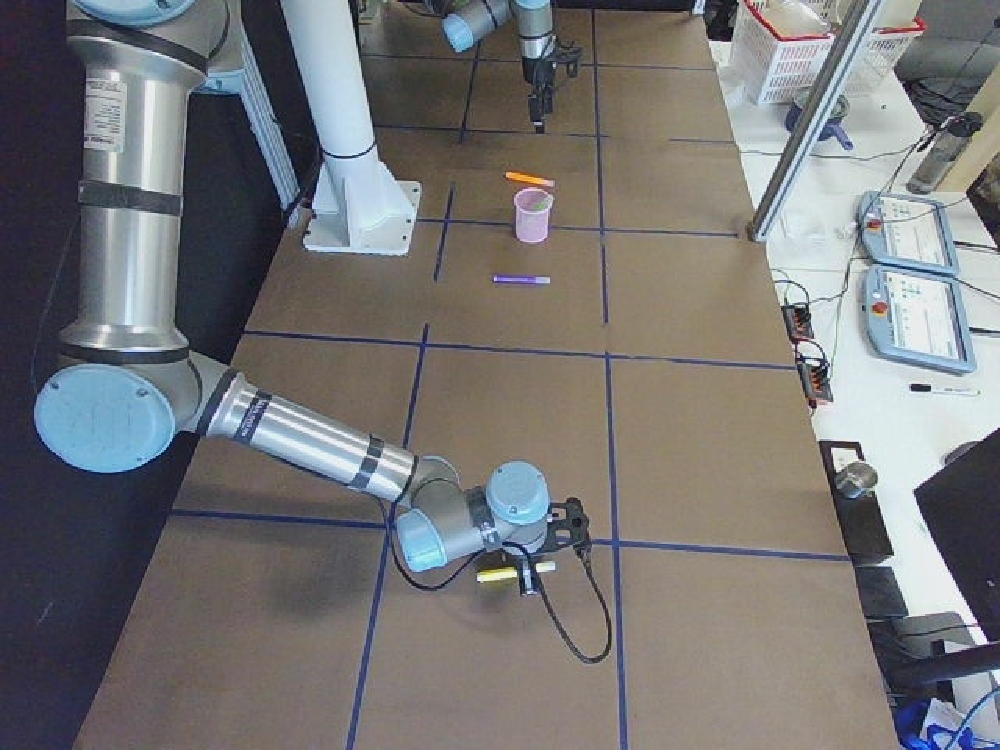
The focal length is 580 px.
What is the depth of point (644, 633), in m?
0.924
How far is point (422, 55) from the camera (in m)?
1.959
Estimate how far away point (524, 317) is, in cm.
130.0
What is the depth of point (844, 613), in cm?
94.0
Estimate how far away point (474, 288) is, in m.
1.348
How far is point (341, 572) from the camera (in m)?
0.978
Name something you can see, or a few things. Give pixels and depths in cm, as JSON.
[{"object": "black box under cup", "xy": [861, 521], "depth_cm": 106.7}, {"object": "dark water bottle", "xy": [949, 138], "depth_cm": 162.6}, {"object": "black monitor", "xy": [960, 503], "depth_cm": 91.0}, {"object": "orange highlighter pen", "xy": [542, 182], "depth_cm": 157.2}, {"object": "purple highlighter pen", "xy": [499, 277], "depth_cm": 136.4}, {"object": "aluminium frame post", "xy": [852, 25], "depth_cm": 102.8}]
